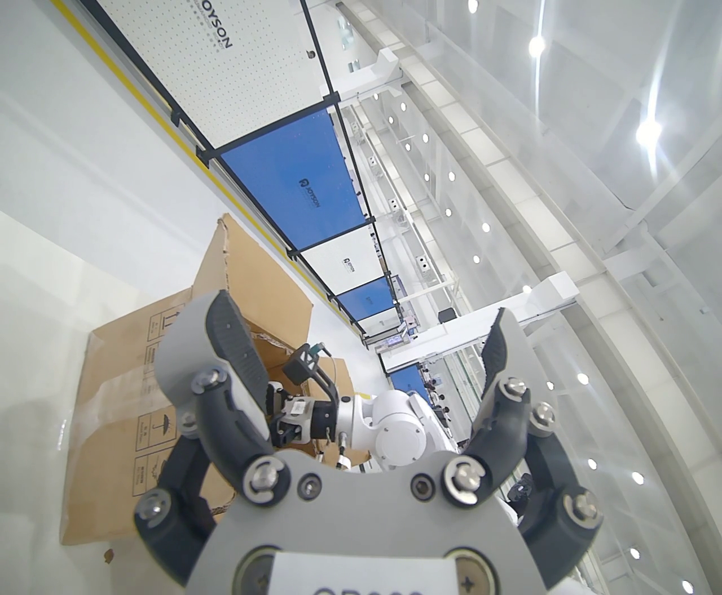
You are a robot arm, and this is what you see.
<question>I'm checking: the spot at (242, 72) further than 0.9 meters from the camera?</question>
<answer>Yes.</answer>
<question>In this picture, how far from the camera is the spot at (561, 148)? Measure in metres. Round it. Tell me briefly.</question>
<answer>Roughly 5.6 meters.</answer>
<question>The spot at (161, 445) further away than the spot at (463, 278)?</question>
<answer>No.</answer>
